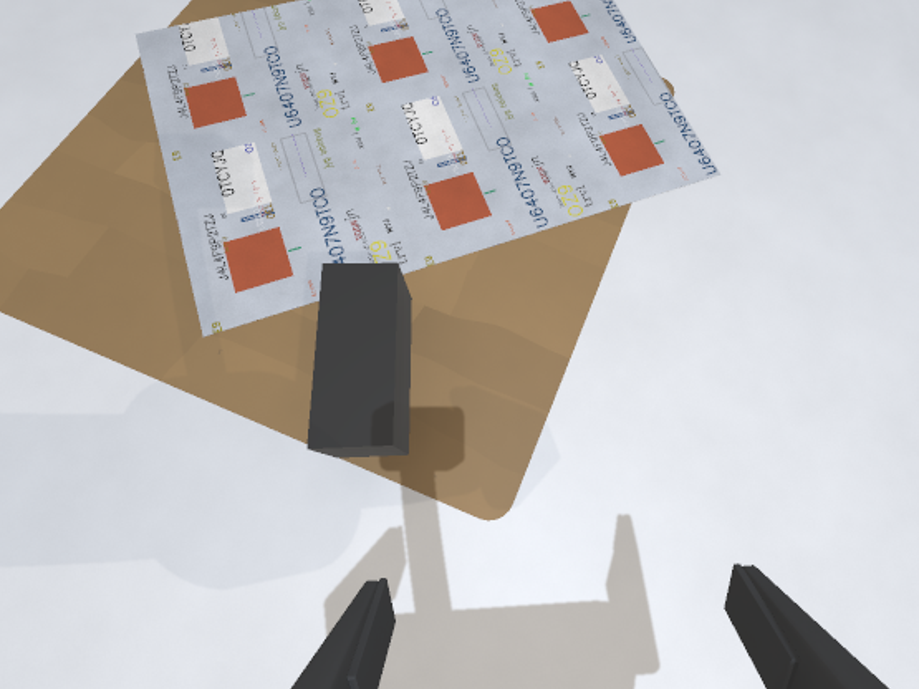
the block z distance from camera (cm): 17.5
sideways move to the sheet of paper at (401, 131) (cm): left 7.6
the sheet of paper approach-axis distance ahead of gripper (cm): 20.0
TCP delta to pixel (302, 376) (cm): left 11.4, up 2.4 and forward 10.4
pixel (80, 327) depth along approach from the fingertips (cm): 11.6
end effector lateral offset to the block (cm): left 7.5
